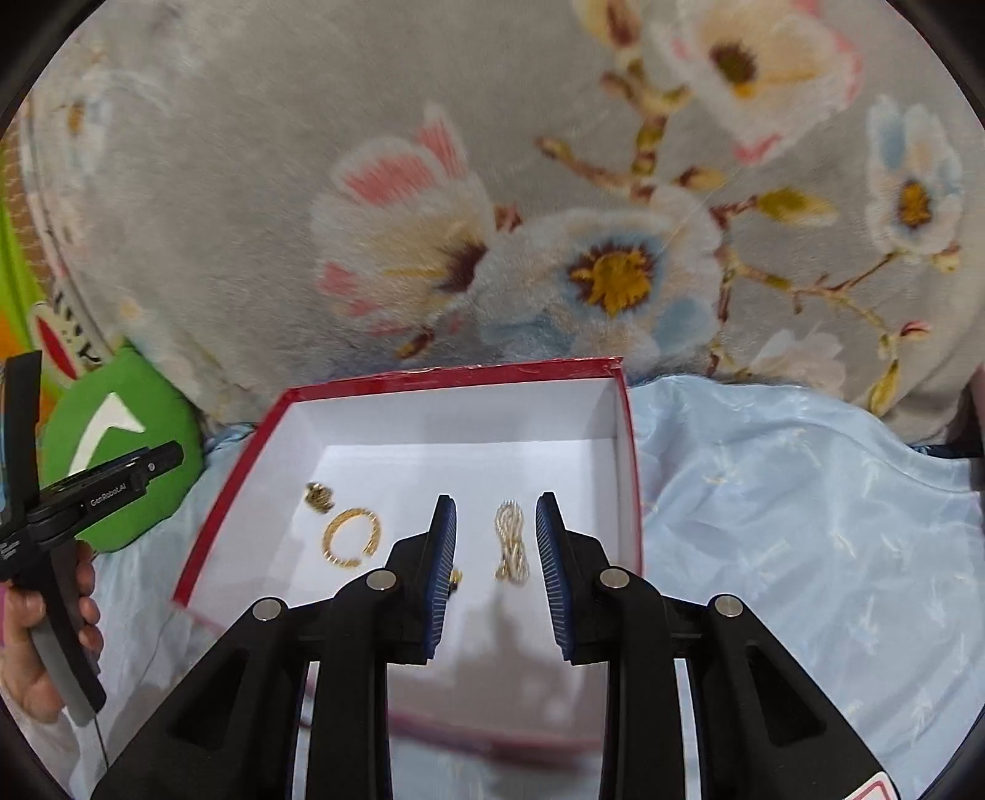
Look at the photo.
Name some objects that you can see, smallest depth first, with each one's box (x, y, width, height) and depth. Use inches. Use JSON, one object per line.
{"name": "gold ring", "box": [305, 482, 30, 32], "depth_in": 13.6}
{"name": "white box", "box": [175, 359, 466, 391], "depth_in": 15.1}

